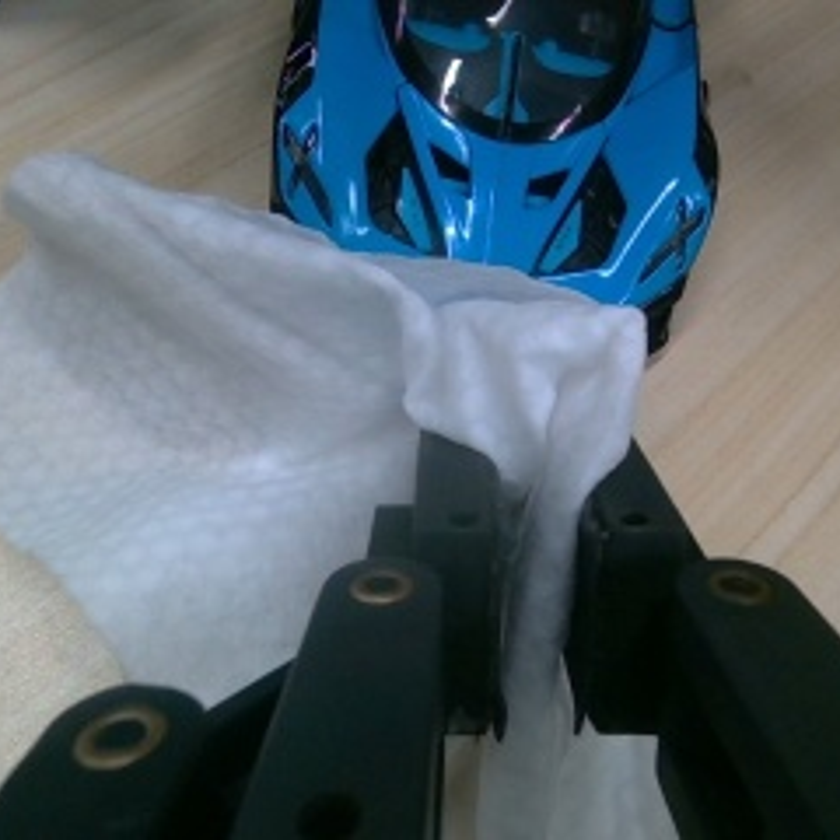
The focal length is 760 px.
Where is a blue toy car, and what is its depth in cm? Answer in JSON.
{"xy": [491, 131], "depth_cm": 11.2}
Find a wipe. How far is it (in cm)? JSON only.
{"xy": [173, 397], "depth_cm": 9.4}
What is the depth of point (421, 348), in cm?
8.3
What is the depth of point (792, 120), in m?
0.158
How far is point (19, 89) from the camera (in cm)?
12.5
